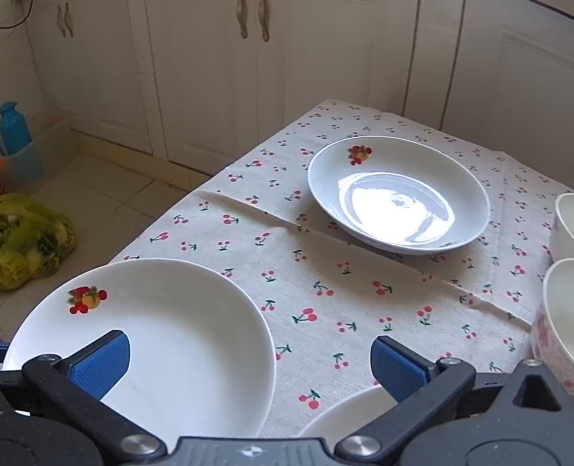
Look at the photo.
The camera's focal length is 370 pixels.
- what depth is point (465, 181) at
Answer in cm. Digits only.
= 35.8
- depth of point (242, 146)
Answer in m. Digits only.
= 1.031
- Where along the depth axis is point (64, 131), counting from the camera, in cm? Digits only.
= 137.4
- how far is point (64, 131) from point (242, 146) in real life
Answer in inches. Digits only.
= 36.2
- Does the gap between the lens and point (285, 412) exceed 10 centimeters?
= yes
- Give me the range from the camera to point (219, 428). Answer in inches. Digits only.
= 7.5
